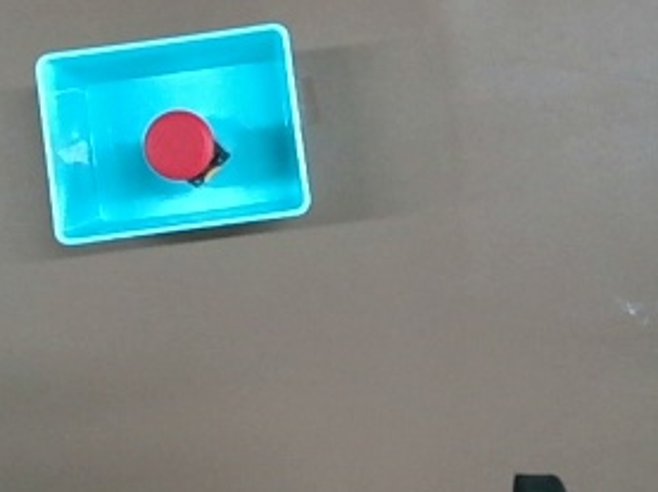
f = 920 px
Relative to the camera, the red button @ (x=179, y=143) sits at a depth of 50.7cm.
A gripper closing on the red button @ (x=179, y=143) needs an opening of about 3.9cm.
